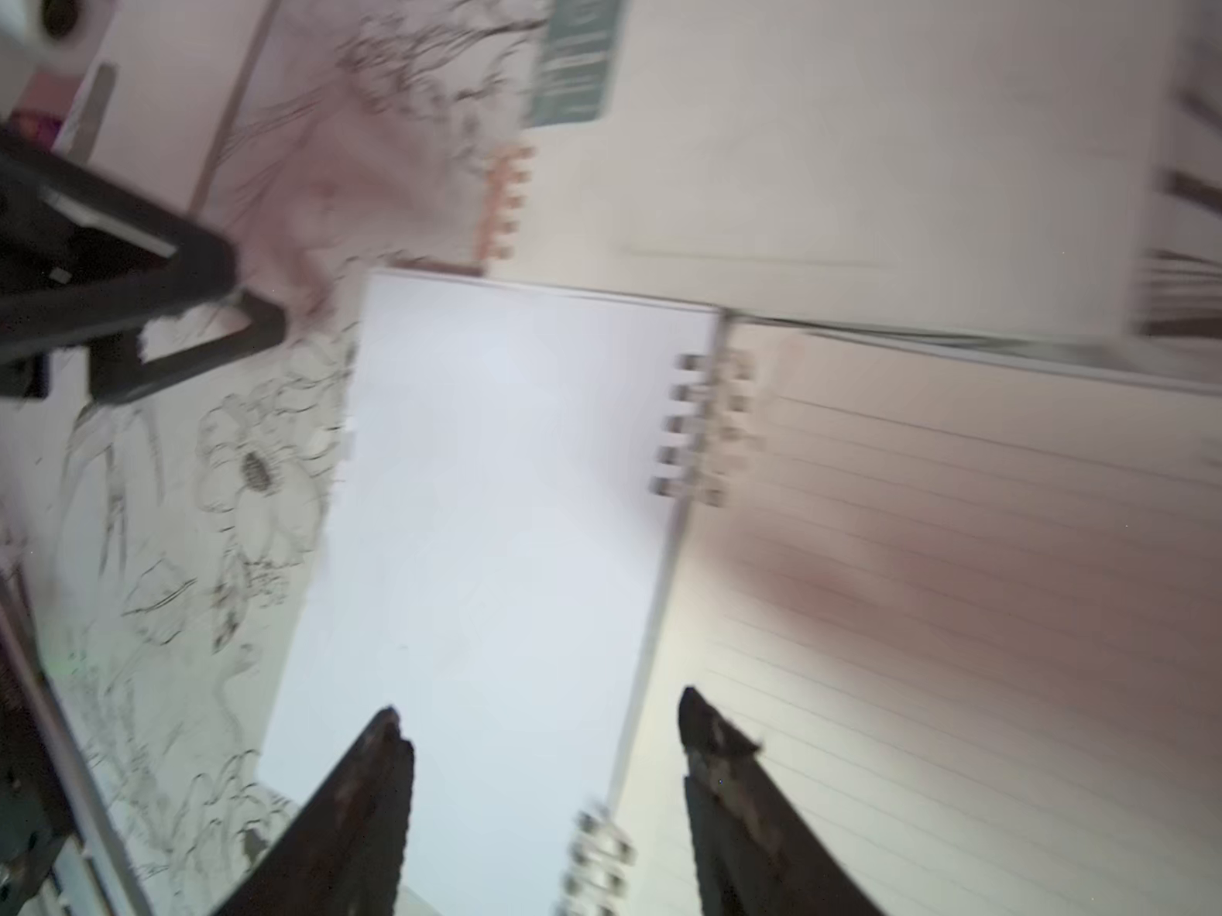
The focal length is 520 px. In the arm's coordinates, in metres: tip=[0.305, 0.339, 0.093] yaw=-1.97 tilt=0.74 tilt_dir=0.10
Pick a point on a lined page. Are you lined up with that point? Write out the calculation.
Lined page: at (983, 608)
Spot straight below the gripper: (648, 653)
Gap right in the picture ≈ 0.089 m
Gap up in the picture ≈ 0.019 m
Picture right, in the arm's axes = (cos(yaw), sin(yaw)) = (cos(-1.97), sin(-1.97)) = (-0.389, -0.921)
Picture up, in the arm's axes = (-sin(yaw), cos(yaw)) = (0.921, -0.389)
Move = gap right × picture right + gap up × picture up = 0.089 × (-0.389, -0.921) + 0.019 × (0.921, -0.389) = (-0.017, -0.089) m
Target = tip + move = (0.305, 0.339) + (-0.017, -0.089) = (0.288, 0.250) m
Distance to move = √((-0.017)² + (-0.089)²) = 0.091 m
Lined up (within 0.02 m)? 0.091 ≥ 0.02, so no
